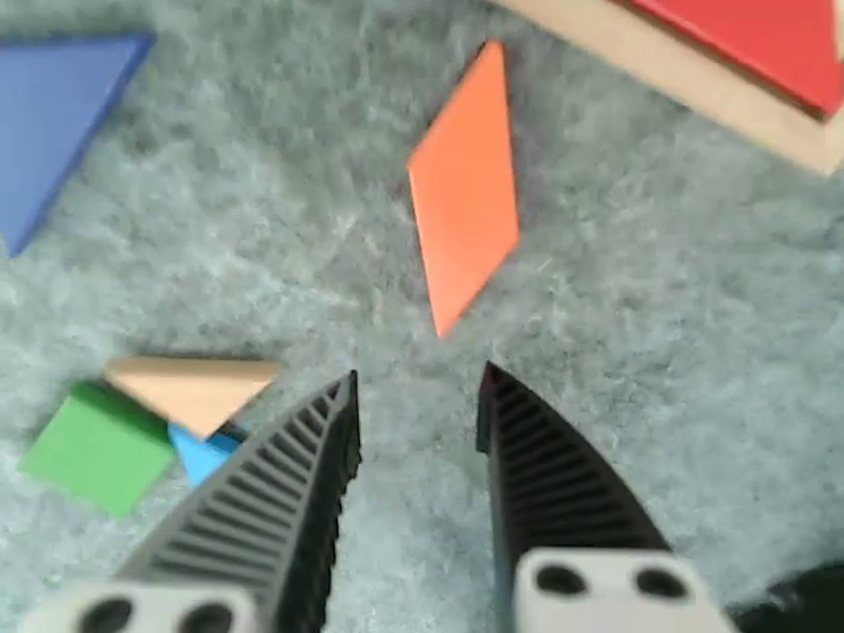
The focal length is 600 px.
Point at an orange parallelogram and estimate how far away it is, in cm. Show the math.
Location: (466, 198)
Endpoints: (410, 193), (514, 184)
Apparent size = √((514 - 410)² + (193 - 184)²) = 104 px
Physical size ≈ 2.7 cm
Distance from the camera = focal length × physical size / apparent size = 600 × 2.7 / 104 = 15.6 cm
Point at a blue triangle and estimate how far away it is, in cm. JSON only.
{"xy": [53, 104], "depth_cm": 13.8}
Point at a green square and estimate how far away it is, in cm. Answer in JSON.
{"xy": [94, 446], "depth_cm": 18.8}
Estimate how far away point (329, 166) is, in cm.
15.2
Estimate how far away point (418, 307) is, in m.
0.172
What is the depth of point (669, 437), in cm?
20.0
